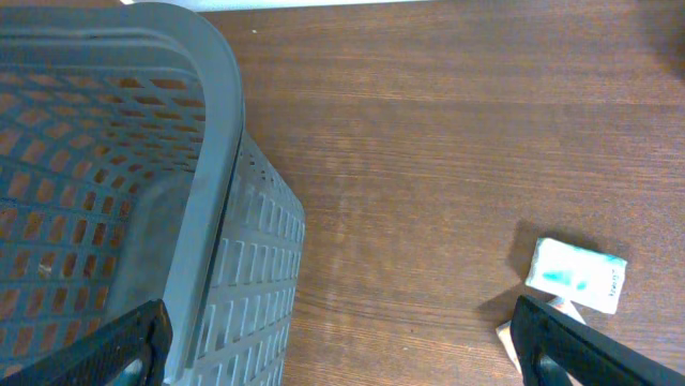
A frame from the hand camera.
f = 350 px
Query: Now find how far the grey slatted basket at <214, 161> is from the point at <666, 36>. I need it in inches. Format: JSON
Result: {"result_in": 20.6}
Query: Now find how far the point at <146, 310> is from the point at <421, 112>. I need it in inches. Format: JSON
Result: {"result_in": 15.9}
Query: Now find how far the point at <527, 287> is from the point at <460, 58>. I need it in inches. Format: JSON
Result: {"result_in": 11.3}
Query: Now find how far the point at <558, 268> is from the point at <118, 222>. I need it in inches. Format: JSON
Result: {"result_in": 19.4}
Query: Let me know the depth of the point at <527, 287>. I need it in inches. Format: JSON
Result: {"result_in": 14.5}
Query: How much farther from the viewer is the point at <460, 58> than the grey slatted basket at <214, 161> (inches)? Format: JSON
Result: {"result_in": 11.5}
